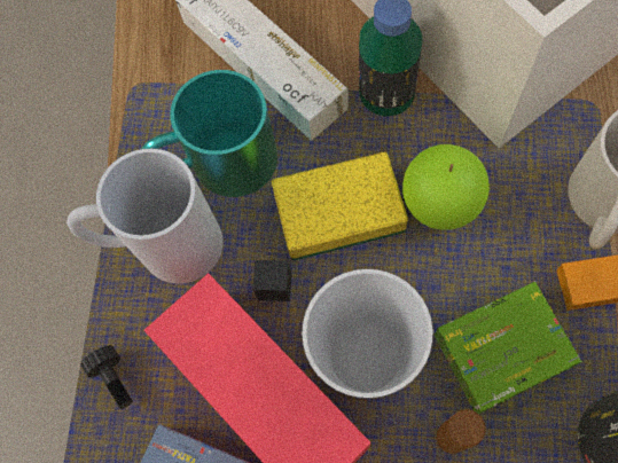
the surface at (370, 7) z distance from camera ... 69 centimeters
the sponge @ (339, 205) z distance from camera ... 61 centimeters
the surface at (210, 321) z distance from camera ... 55 centimeters
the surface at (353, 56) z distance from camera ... 69 centimeters
